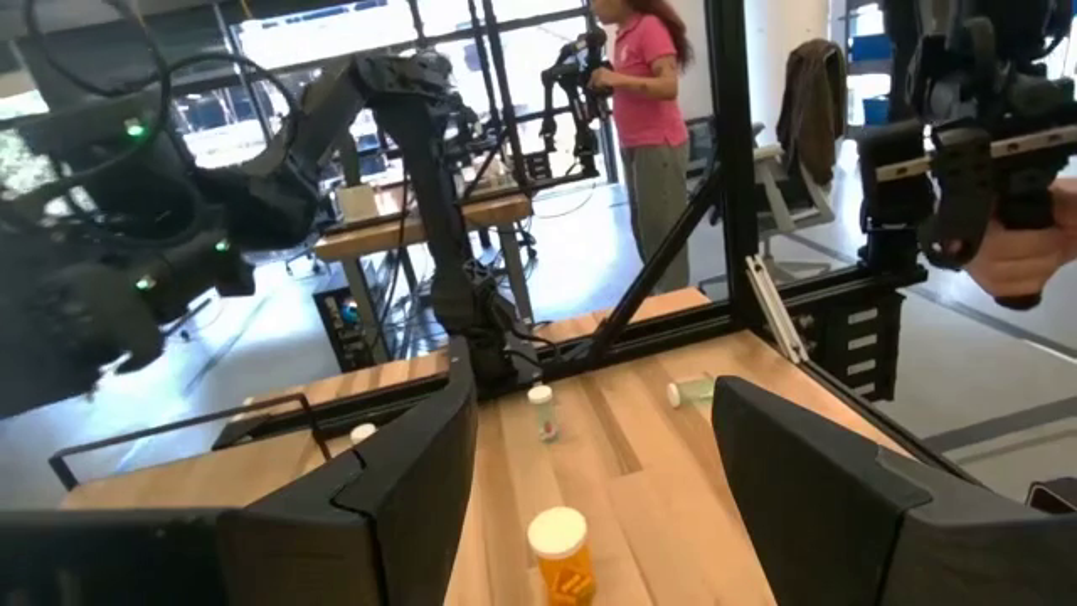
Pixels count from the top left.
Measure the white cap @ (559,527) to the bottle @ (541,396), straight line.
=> The segment joining the white cap @ (559,527) and the bottle @ (541,396) has a length of 8.2 inches.
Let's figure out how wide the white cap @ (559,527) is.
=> The white cap @ (559,527) is roughly 1.8 inches across.
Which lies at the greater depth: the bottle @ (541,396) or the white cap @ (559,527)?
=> Out of the bottle @ (541,396) and the white cap @ (559,527), the one further from the camera is the bottle.
